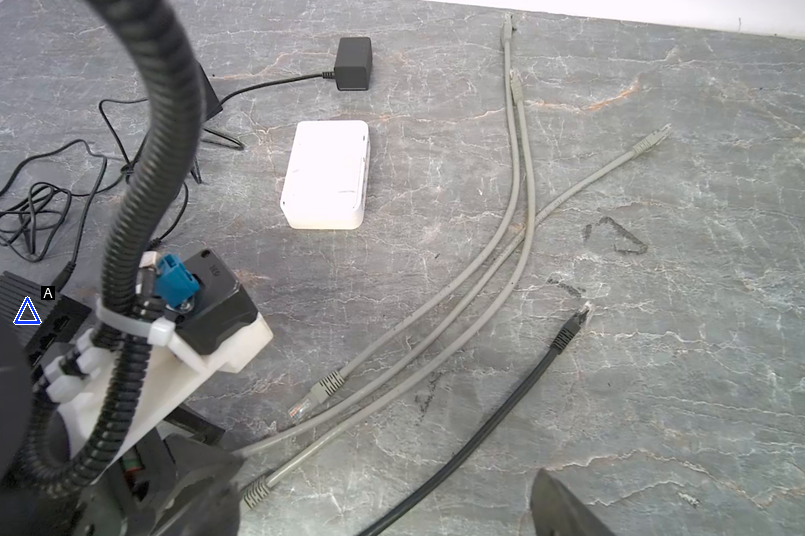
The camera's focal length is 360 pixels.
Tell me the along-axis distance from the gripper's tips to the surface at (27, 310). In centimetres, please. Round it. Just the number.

18

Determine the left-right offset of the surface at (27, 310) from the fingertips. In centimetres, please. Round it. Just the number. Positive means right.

-27

